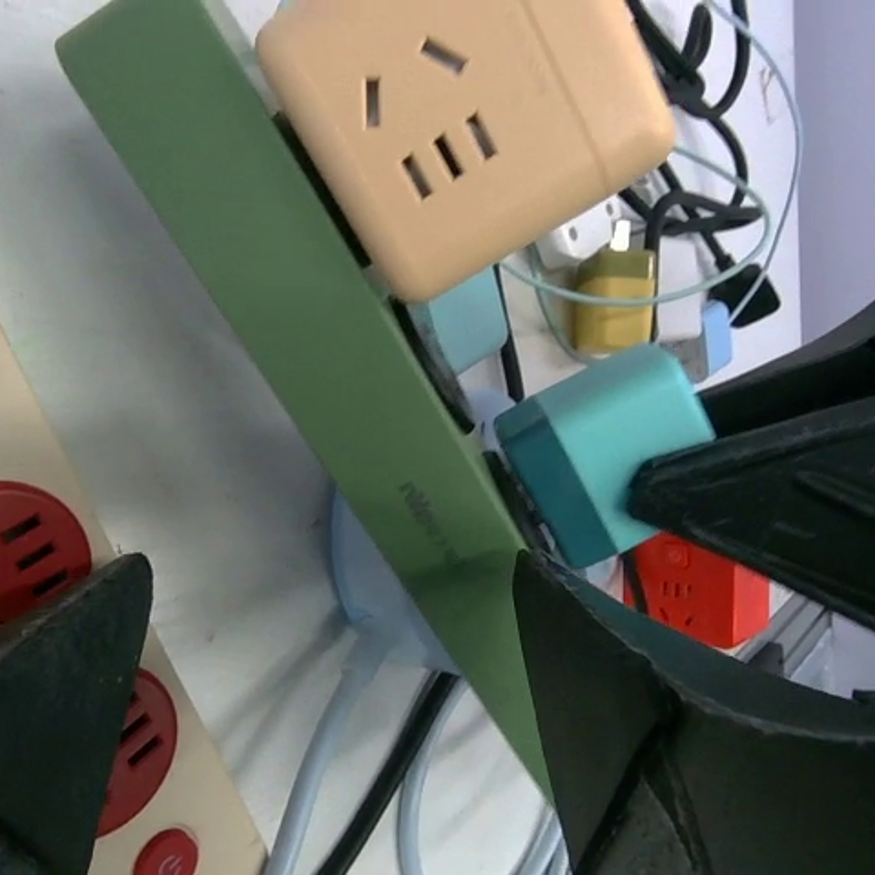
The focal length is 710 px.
> How far left or right should I steer the arm to line up with the beige cube plug seen at (463, 126) in centimeters?
2.4 cm right.
> camera to the beige cube plug seen at (463, 126) distance pls
[centimeters]
11.9 cm.
> Which way, and how far, should the hand shift sideways to be centered on the green socket strip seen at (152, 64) in centimeters?
3.1 cm left.
> How far in front of the end effector tip, along its axis, is the green socket strip in centimeters?
5.6 cm.
